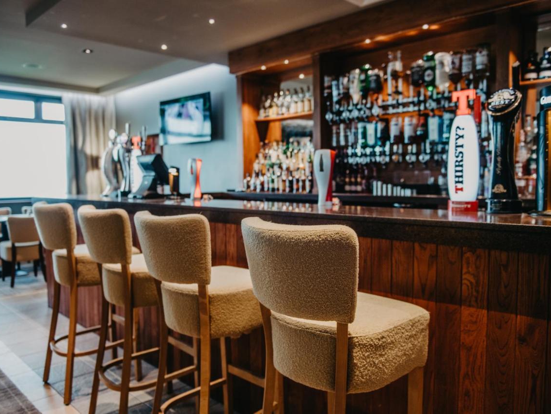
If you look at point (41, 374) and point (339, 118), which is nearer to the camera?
point (41, 374)

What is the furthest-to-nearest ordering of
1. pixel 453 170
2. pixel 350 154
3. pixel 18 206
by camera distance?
pixel 18 206, pixel 350 154, pixel 453 170

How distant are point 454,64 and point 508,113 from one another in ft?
7.74

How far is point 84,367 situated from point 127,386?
1.09 meters

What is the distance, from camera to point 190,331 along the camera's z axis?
169 centimetres

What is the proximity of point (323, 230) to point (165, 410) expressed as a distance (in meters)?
1.25

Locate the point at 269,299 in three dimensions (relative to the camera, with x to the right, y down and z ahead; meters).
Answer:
(-0.02, 0.25, 1.25)

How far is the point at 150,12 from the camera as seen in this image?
12.7 ft

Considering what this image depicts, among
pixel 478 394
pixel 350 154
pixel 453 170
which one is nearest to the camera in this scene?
pixel 478 394

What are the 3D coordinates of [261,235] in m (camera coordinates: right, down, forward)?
(-0.04, 0.07, 1.20)

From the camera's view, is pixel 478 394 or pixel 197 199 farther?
pixel 197 199

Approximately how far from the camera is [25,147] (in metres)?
8.14

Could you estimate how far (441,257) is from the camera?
153 centimetres

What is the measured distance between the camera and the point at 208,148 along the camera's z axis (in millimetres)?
6660

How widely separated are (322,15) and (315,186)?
1.63 meters

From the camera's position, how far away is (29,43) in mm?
5521

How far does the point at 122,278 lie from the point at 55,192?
6.95 m

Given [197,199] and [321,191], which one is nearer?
[321,191]

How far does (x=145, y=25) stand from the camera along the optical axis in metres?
4.21

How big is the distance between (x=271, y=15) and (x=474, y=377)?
3.53 metres

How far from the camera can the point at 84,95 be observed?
8.26m

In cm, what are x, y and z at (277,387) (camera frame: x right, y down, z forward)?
(1, 71, 183)

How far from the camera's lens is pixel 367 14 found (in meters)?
4.01
